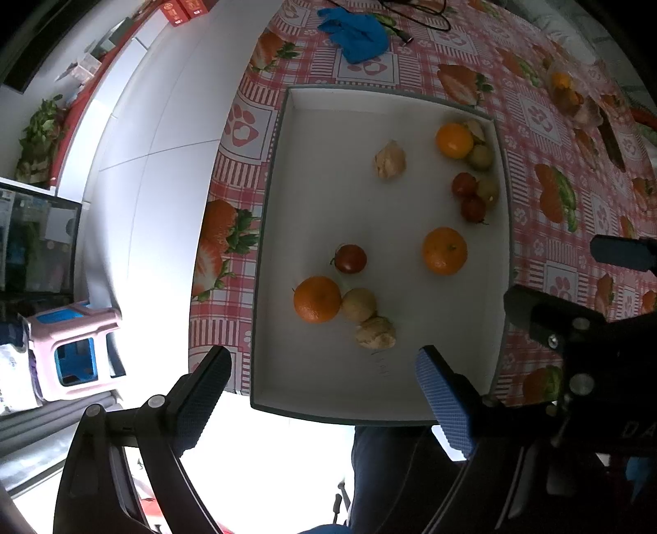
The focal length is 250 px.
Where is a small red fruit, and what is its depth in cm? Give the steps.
Pixel: (350, 260)
Edge pixels: (336, 252), (364, 266)
Size in the image = √((364 − 336)² + (266 − 252)²) = 31 px
Actual size ≈ 2.5 cm
Distance from the camera = focal length × actual size ÷ size in the image = 250 × 2.5 ÷ 31 = 20.2 cm
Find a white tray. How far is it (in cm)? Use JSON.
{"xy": [327, 197], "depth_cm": 20.9}
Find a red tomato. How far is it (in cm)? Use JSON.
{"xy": [473, 208], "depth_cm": 18.4}
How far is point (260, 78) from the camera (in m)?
0.20
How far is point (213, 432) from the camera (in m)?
0.85
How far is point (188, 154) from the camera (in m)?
0.80
